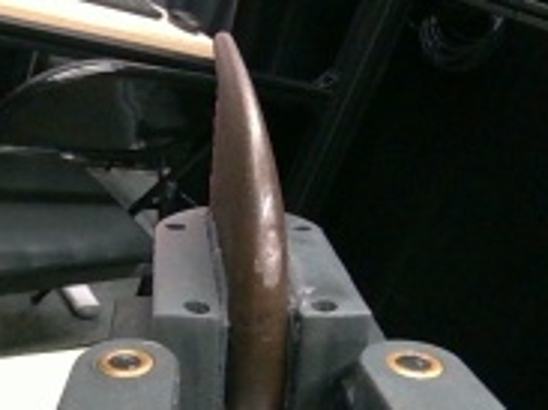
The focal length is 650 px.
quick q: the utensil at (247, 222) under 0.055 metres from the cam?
nope

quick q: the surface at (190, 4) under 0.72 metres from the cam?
nope

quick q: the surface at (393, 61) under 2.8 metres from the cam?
yep

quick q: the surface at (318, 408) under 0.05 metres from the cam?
nope

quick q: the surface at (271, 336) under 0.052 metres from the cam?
nope

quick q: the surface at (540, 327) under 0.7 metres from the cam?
nope

